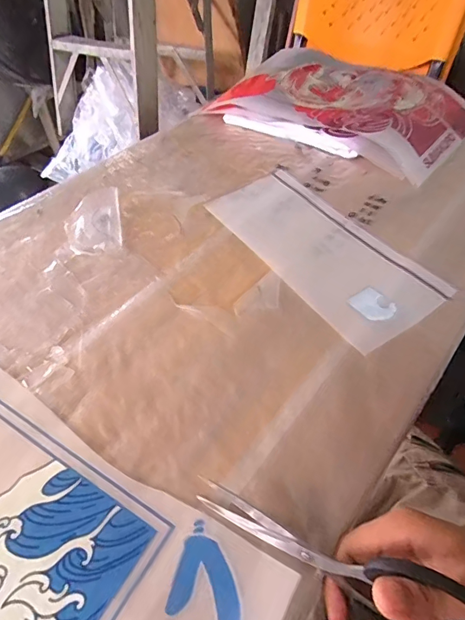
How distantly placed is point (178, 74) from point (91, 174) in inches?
41.92

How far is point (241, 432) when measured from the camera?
34.3cm

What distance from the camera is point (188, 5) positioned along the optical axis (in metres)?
1.210

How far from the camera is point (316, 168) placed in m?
0.595

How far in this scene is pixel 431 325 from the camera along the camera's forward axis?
1.288ft

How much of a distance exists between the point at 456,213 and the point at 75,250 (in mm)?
463

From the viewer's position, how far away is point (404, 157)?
560 mm

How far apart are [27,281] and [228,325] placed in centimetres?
24.0

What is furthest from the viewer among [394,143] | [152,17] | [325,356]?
[152,17]

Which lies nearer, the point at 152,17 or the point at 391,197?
the point at 391,197

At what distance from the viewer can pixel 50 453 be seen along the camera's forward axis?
0.341m

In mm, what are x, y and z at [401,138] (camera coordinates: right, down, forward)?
(235, -238, 567)

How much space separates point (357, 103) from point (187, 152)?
280mm

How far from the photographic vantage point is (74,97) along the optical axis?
148.9cm

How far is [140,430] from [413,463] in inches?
16.42

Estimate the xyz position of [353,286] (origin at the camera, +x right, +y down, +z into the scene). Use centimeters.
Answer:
(12.7, -2.5, 43.7)

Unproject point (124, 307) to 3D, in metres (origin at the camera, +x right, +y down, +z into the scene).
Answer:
(-0.111, -0.003, 0.439)

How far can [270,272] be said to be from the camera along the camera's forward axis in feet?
1.504

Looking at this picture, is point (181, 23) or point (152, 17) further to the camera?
point (181, 23)

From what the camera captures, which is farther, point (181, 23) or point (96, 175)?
point (181, 23)

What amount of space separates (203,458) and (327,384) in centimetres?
12.0

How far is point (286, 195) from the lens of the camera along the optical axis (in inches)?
21.90

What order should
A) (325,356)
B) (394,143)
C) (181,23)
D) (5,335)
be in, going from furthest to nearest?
(181,23) > (394,143) > (5,335) > (325,356)
